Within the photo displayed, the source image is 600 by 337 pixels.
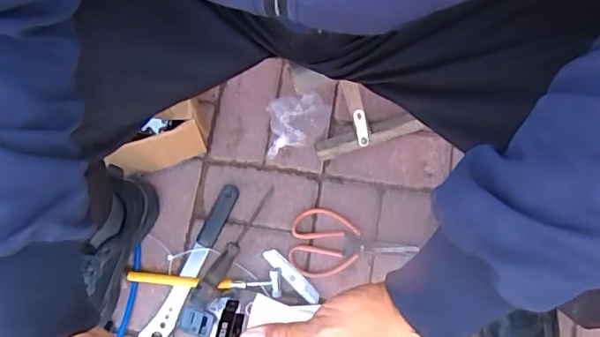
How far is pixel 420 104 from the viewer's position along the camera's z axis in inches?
19.96

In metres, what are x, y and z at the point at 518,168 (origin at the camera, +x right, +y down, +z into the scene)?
(0.128, 0.000, 0.305)

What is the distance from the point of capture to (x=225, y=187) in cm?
86.2

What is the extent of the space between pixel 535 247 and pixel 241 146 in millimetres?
639

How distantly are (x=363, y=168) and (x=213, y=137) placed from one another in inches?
10.26

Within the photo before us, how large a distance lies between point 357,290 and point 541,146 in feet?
0.481

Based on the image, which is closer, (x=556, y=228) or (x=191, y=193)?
(x=556, y=228)

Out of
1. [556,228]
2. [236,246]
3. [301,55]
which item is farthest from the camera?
[236,246]

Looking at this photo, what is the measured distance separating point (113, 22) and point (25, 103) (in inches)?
4.14

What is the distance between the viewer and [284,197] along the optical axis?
2.803ft

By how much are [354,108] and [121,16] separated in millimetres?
455

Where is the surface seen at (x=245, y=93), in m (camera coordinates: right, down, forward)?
(-0.093, -0.130, 0.900)

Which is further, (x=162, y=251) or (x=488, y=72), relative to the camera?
(x=162, y=251)

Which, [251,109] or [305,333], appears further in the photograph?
[251,109]

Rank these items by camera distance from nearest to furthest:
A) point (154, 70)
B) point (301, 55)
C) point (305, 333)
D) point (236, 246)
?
point (305, 333)
point (154, 70)
point (301, 55)
point (236, 246)

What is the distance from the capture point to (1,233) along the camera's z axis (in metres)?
0.294

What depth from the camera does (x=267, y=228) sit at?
0.839 metres

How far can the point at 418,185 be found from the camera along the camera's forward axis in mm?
835

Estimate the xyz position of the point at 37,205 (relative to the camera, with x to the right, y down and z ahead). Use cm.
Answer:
(-15.6, 2.2, 31.1)

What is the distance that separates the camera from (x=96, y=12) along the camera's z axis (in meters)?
0.387

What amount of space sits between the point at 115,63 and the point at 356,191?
51.2 centimetres

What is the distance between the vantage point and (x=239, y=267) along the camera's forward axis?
32.37 inches

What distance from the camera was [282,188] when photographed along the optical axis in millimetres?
858
